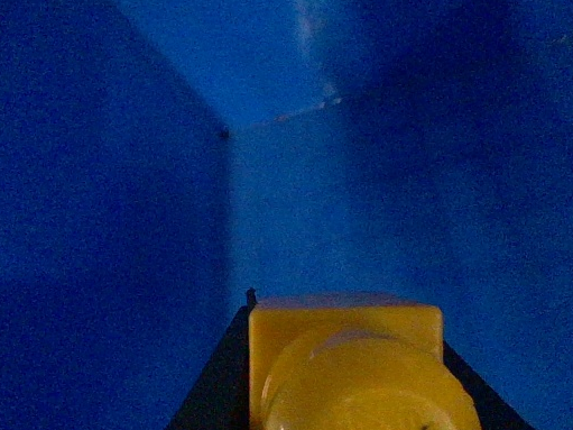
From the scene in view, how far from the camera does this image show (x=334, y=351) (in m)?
0.065

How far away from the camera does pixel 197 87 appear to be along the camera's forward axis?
0.938 ft

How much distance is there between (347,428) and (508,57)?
25.5 cm

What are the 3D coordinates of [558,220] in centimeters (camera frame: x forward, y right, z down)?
(22.3, 13.4, 0.3)

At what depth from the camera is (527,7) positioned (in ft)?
0.787

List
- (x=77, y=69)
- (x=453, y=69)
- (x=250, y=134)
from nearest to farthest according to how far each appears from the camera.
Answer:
(x=77, y=69)
(x=453, y=69)
(x=250, y=134)

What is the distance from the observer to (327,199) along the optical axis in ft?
0.889

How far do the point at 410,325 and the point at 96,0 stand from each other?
22.2 cm

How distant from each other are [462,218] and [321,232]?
77mm

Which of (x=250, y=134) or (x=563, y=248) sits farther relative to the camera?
(x=250, y=134)

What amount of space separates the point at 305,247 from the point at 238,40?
0.408 ft

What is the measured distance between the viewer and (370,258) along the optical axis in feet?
0.802

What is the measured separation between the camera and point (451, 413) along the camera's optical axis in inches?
2.36

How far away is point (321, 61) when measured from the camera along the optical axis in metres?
0.271

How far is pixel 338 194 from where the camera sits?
269 millimetres

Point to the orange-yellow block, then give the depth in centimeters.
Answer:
(363,393), 6.1 centimeters

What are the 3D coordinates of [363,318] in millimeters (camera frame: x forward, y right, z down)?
(75, 13, 17)

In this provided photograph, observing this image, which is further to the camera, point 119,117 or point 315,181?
point 315,181

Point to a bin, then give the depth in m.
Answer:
(118, 167), 0.213 m
